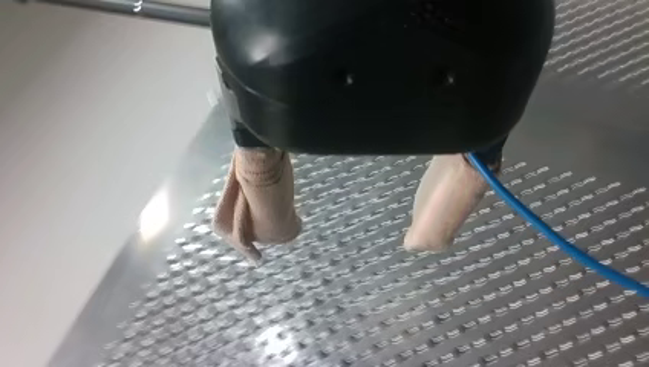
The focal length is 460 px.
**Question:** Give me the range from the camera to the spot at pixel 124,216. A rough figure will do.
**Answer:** 50 centimeters.

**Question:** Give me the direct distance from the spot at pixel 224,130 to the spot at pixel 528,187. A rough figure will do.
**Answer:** 33 centimeters.

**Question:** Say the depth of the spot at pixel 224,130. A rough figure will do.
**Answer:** 54 centimeters.

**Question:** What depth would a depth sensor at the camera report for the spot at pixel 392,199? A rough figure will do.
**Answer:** 45 centimeters.

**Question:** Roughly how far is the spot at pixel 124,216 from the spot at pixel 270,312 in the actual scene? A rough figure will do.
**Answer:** 21 centimeters.

